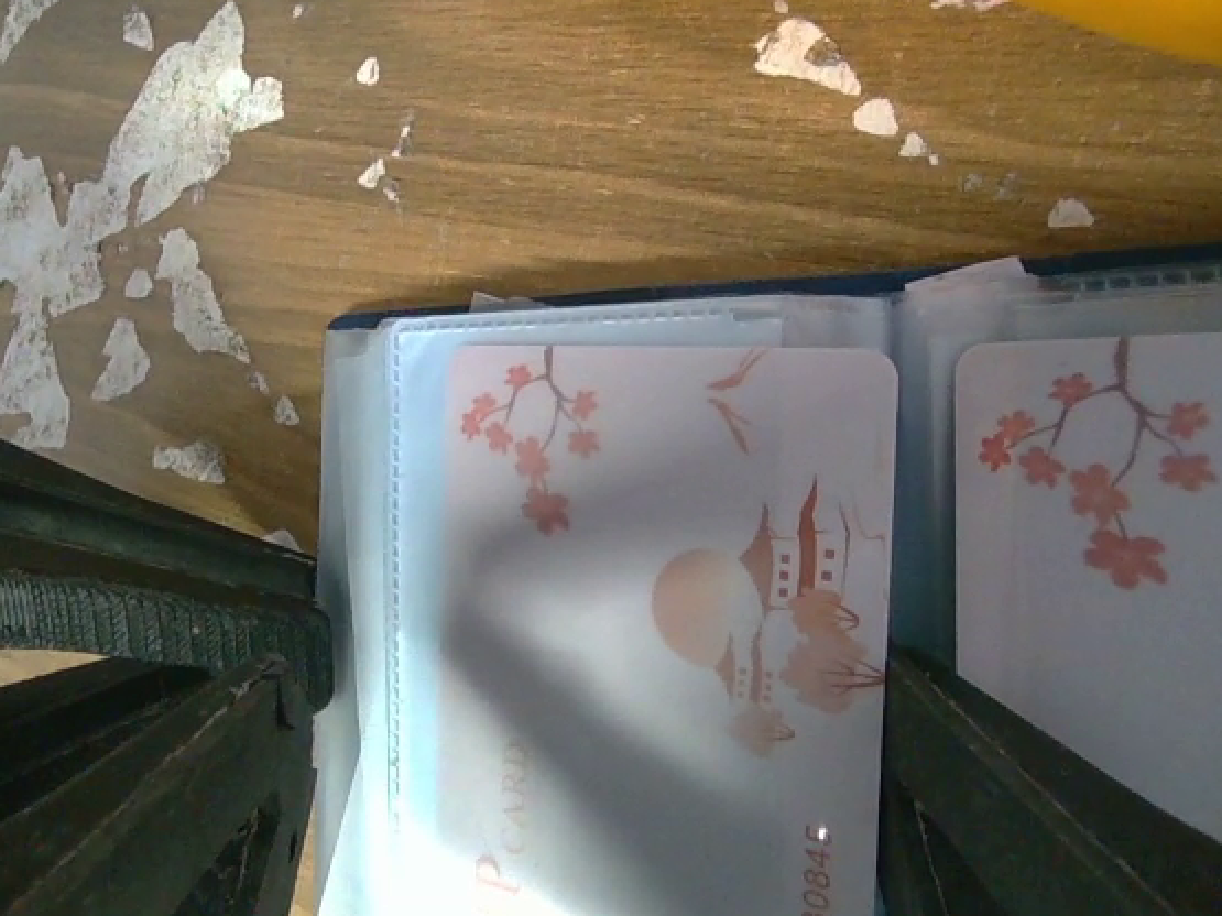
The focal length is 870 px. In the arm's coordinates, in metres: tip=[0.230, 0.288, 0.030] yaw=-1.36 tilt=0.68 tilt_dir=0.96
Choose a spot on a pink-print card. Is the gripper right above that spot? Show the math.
Pink-print card: at (1117, 459)
Going straight down, the gripper lands at: (601, 692)
Error right in the image ~ 0.051 m
Error up in the image ~ 0.028 m
Image right, in the arm's axes = (cos(yaw), sin(yaw)) = (cos(-1.36), sin(-1.36)) = (0.209, -0.978)
Image up, in the arm's axes = (-sin(yaw), cos(yaw)) = (0.978, 0.209)
Move = error right * image right + error up * image up = 0.051 * (0.209, -0.978) + 0.028 * (0.978, 0.209) = (0.038, -0.044) m
Target = tip + move = (0.230, 0.288) + (0.038, -0.044) = (0.268, 0.244) m
Length of the move = sqrt(0.038**2 + (-0.044)**2) = 0.058 m
Lined up (within 0.02 m)? 0.058 >= 0.02, so no
